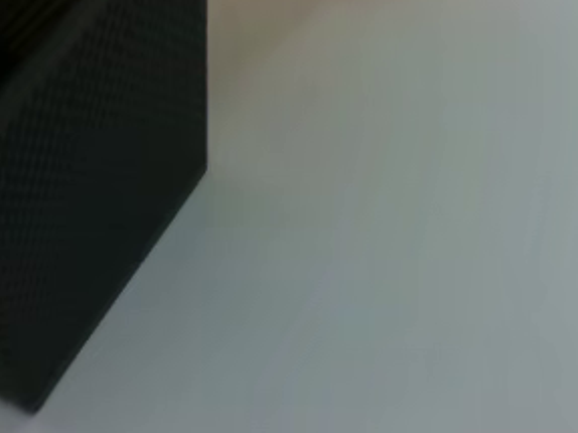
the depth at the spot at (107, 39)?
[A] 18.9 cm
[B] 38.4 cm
[A] 18.9 cm
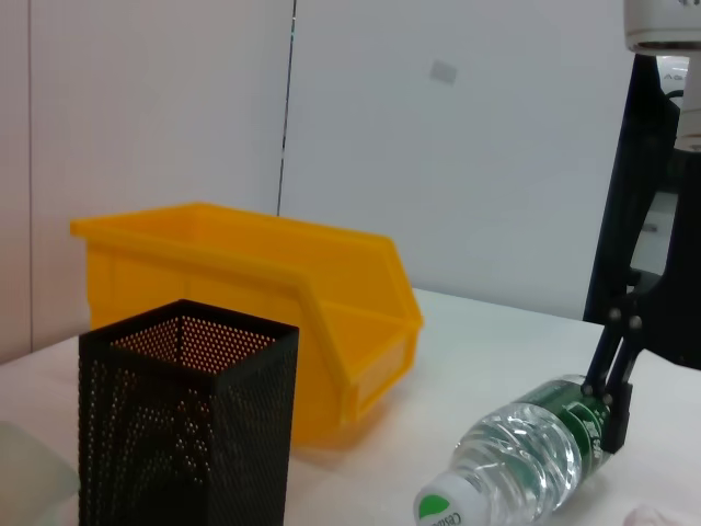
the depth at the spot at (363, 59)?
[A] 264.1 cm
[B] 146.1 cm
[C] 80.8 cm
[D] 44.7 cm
[C] 80.8 cm
